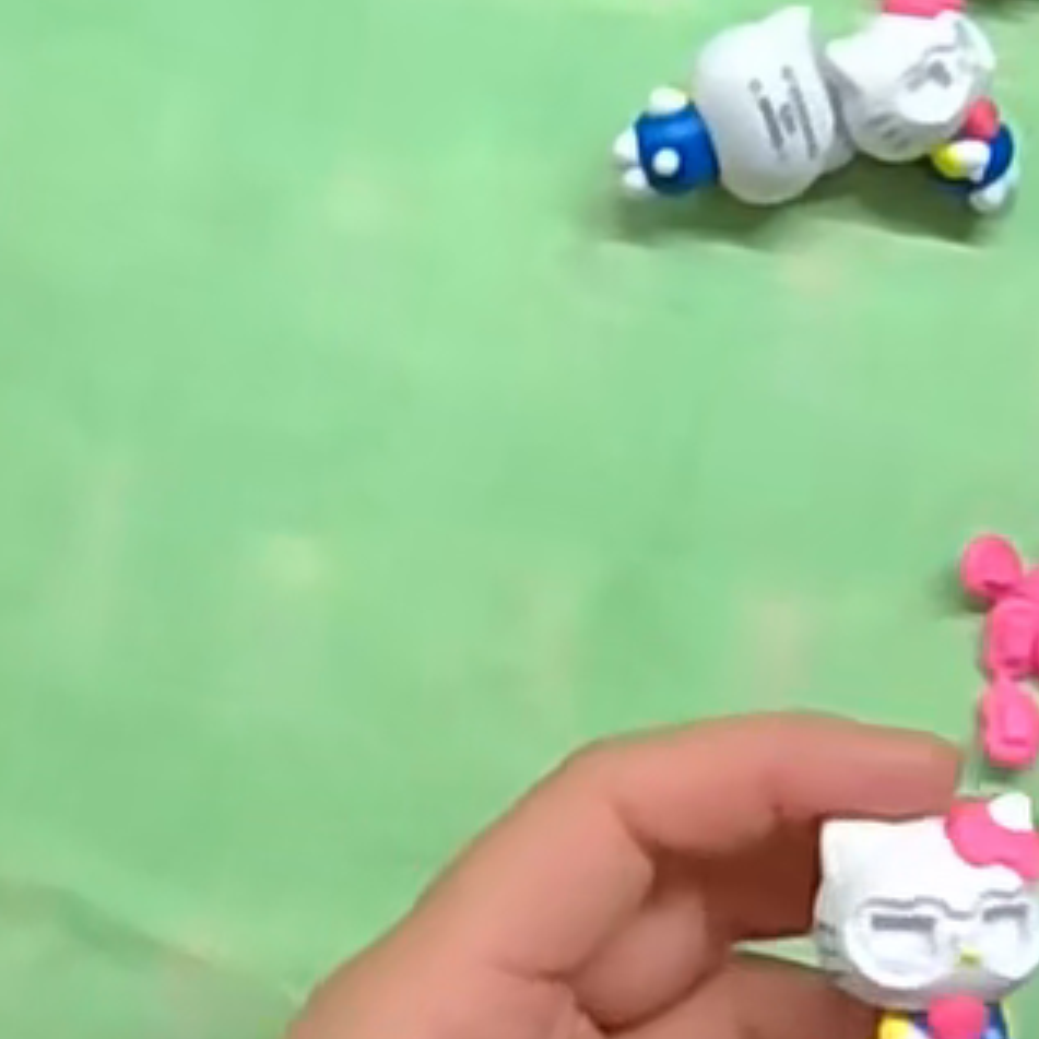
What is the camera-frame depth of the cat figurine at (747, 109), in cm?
28.9
